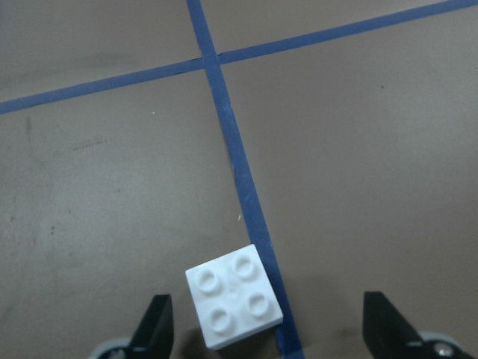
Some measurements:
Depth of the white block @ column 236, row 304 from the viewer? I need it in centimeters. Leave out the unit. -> 13.6
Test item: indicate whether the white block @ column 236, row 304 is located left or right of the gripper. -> left
